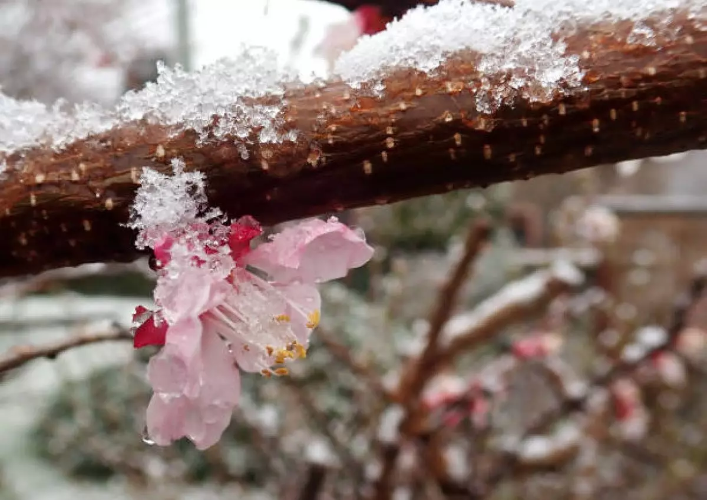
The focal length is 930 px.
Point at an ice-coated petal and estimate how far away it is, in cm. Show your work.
Location: (311, 252)
Edge pixels: (244, 261), (369, 245)
Apparent size = √((369 - 244)² + (261 - 245)²) = 126 px
Real size ≈ 1.3 cm
Distance = focal length × real size / apparent size = 930 × 1.3 / 126 = 9.6 cm
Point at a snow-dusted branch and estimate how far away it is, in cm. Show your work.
Location: (508, 307)
Edge pixels: (438, 357), (575, 268)
Apparent size = √((575 - 438)² + (357 - 268)²) = 163 px
Real size ≈ 4.6 cm
Distance = focal length × real size / apparent size = 930 × 4.6 / 163 = 26.2 cm
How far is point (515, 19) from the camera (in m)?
0.093
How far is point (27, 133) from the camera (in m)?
0.096
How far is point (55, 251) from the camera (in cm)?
9.7
